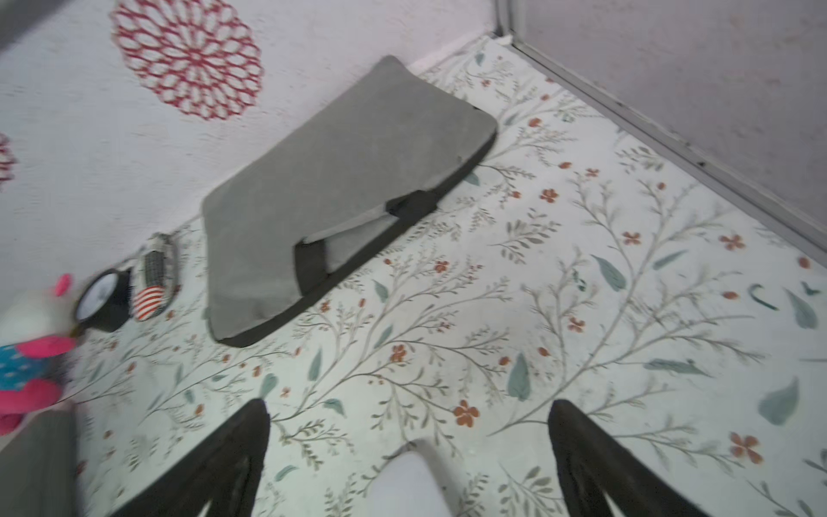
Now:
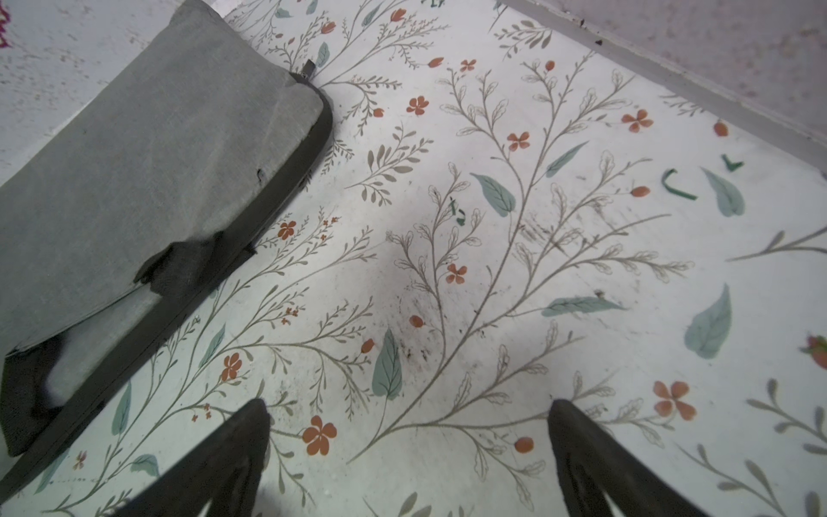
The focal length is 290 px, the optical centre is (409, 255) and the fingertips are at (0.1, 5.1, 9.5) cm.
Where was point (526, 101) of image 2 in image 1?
[639, 209]
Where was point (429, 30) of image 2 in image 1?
[560, 139]
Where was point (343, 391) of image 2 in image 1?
[485, 388]
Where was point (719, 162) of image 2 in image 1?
[799, 286]
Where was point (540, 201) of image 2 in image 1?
[647, 286]
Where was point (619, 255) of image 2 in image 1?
[709, 338]
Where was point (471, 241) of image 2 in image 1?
[589, 304]
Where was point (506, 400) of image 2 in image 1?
[611, 420]
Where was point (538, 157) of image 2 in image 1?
[647, 254]
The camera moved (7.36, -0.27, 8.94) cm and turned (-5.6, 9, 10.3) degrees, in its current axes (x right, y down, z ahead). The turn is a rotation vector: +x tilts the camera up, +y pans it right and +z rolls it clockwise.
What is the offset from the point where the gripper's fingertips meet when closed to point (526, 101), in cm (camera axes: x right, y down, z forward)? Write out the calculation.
Same point in image 1: (639, 209)
Lens distortion: small, but non-square pixels can throw off triangulation
Depth by eye ≈ 18.7 cm
Right of the camera ≈ 7.5 cm
Down from the camera ≈ -9.3 cm
From the fingertips = (right, down, depth) - fingertips = (7.5, -9.3, 18.7) - (0.1, 5.1, 9.5) = (7.4, -14.4, 9.2) cm
Between the fingers? no
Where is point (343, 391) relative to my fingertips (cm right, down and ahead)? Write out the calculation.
Same point in image 1: (485, 388)
Lens distortion: small
With the camera's turn undone = (485, 388) rotated by (5.6, -9, -10.3) degrees = (455, 341)
Parallax in x = 455 - 343 = 112 px
Pixels from centre = 455 - 409 = 46 px
Depth = (focal length · move right - pixels from centre · move ahead) / parallax = (290 · 7.36 - 46 · 8.94) / 112 = (2134.4 - 411.24) / 112 = 1723.16 / 112 = 15.4 cm
Right of the camera ≈ -3.5 cm
Down from the camera ≈ 6.8 cm
From the fingertips = (right, down, depth) - fingertips = (-3.5, 6.8, 15.4) - (0.1, 5.1, 9.5) = (-3.6, 1.7, 5.9) cm
Between the fingers? no
